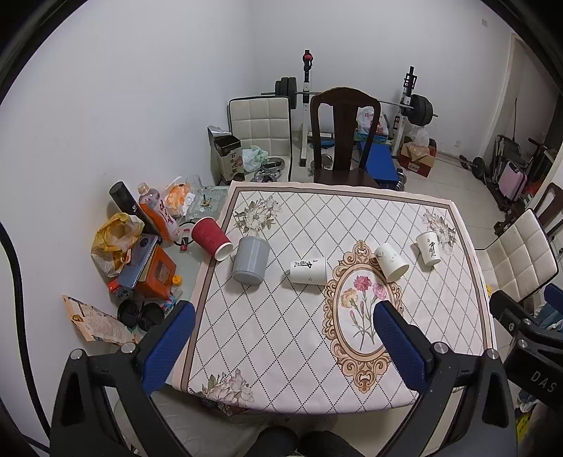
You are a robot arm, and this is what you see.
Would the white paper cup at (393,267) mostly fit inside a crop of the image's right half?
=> Yes
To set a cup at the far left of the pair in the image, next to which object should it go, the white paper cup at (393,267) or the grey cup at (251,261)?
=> The grey cup
